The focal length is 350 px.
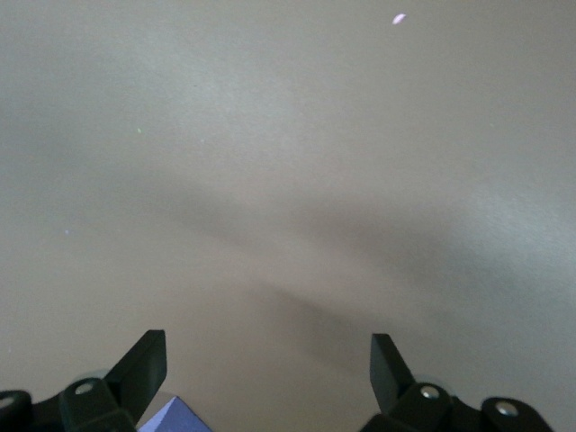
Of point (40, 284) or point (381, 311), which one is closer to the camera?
point (381, 311)

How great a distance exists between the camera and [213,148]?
0.877 feet

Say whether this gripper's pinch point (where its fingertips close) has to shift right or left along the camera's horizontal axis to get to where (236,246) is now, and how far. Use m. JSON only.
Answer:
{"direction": "left", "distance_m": 0.033}

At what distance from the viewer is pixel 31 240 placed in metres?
0.293

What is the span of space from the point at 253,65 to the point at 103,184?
0.151 metres

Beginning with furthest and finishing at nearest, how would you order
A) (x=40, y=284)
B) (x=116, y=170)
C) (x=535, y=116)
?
(x=40, y=284) > (x=116, y=170) > (x=535, y=116)

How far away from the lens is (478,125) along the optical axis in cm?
24.7

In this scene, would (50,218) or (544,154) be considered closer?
(544,154)

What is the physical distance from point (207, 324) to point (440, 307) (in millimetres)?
188

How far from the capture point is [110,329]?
0.299 m

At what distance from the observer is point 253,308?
284mm

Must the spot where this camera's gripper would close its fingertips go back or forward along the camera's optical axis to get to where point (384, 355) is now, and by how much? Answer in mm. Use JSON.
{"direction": "back", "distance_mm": 33}

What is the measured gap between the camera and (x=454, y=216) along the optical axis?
259mm

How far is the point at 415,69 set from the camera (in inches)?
9.67

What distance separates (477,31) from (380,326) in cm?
22.6

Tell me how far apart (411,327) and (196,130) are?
22.7 cm

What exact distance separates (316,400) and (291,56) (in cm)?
27.4

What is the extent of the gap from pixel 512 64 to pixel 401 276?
169mm

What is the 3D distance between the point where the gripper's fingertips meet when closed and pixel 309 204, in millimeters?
129

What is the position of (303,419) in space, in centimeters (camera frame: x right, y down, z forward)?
(1.1, 17.1, 29.6)

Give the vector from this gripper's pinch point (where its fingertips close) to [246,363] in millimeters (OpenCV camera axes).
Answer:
(-27, 58, 128)

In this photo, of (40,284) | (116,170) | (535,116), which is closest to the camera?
(535,116)

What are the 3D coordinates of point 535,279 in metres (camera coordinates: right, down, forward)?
(0.184, 0.045, 0.260)

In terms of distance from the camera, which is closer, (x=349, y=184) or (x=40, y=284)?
(x=349, y=184)

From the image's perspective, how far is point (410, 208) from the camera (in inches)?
10.26

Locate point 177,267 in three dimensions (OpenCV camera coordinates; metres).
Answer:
(-0.092, 0.039, 0.285)

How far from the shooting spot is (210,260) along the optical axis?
28.1 centimetres
